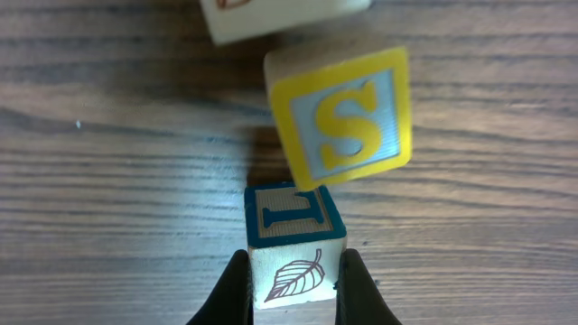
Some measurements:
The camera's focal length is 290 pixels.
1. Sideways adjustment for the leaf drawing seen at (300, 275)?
My estimate is 0.4cm right.
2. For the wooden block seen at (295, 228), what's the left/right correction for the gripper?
Should be 0.3cm right.
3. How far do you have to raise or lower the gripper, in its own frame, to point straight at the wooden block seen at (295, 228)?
Estimate: 1.8cm up.
